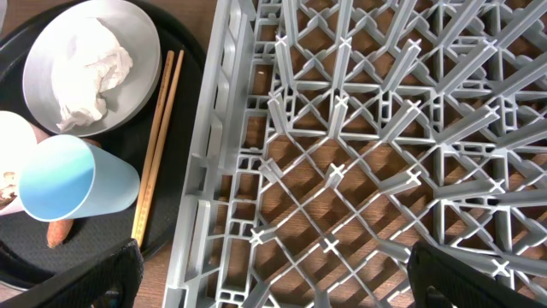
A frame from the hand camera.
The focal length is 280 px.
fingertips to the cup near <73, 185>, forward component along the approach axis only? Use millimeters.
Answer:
Around 183 mm forward.
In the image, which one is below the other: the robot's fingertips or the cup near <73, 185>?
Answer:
The robot's fingertips appear below the cup near <73, 185> in the image.
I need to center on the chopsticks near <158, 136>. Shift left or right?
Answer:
Left, that's it.
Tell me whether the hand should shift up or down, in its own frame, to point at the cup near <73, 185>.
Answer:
In the gripper's frame, the vertical direction toward the cup near <73, 185> is down.
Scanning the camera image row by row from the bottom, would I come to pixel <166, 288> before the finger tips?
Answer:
Yes.
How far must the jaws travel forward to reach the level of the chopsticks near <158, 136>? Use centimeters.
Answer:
I'd say 23.8 cm.
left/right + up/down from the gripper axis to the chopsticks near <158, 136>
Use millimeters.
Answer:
Move 137 mm to the left and 49 mm down.
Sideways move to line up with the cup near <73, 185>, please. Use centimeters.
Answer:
About 21.5 cm to the left.
